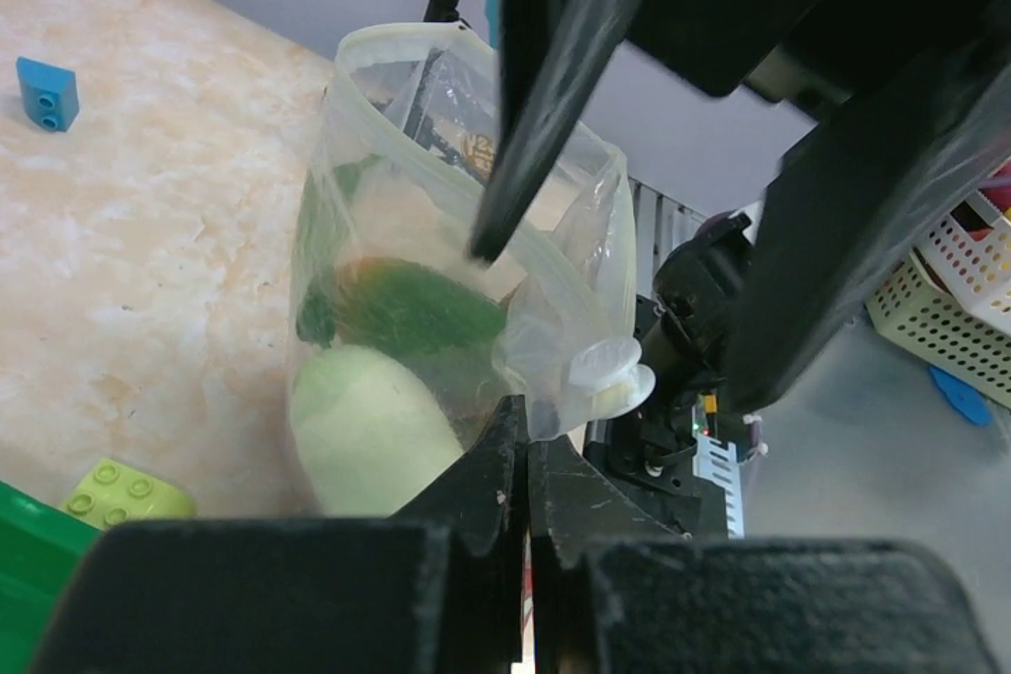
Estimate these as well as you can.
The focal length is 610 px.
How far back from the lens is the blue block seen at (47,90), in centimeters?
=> Around 40.0 centimeters.
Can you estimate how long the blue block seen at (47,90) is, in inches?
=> Around 1.7 inches.
